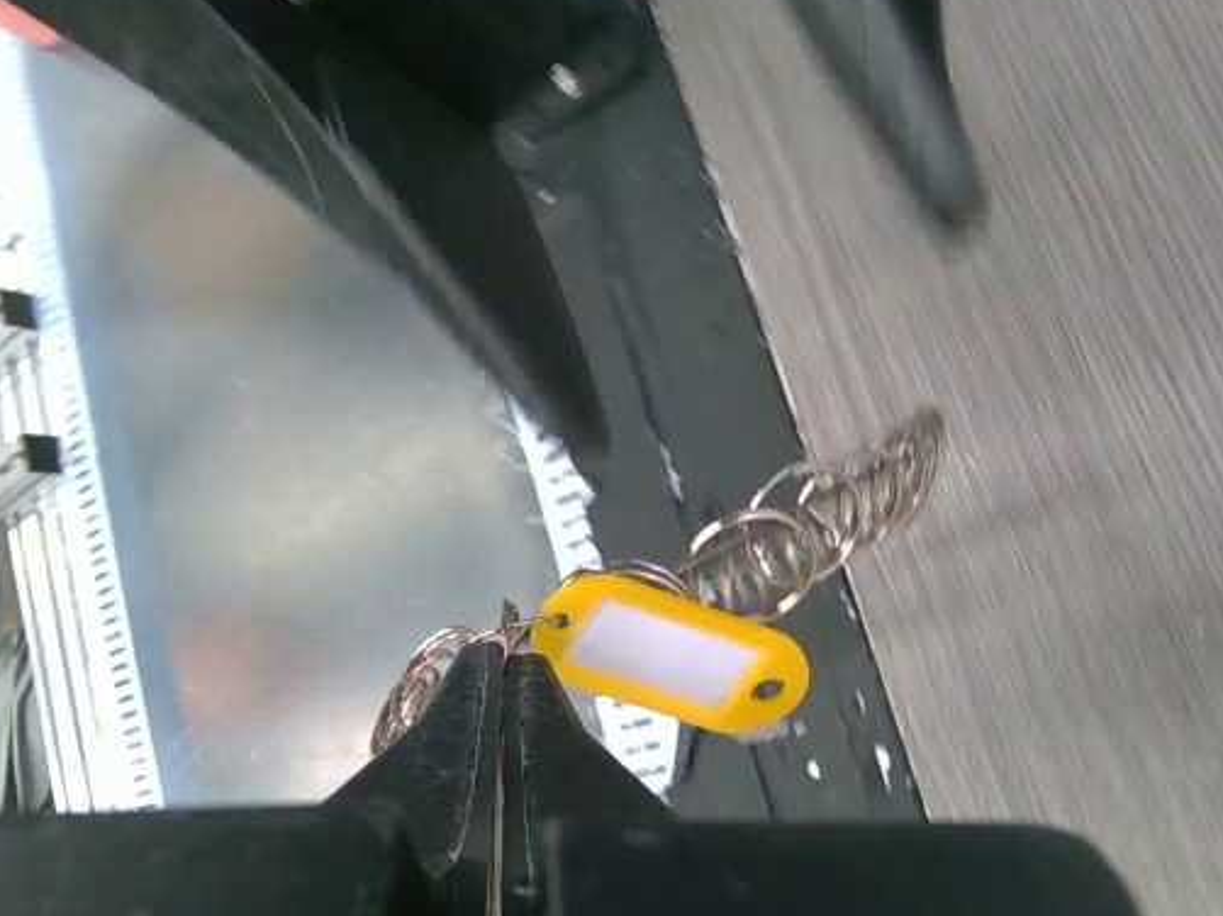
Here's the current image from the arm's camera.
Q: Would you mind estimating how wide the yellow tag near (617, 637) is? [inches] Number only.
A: 0.8
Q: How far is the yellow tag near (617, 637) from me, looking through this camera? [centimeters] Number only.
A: 15.1
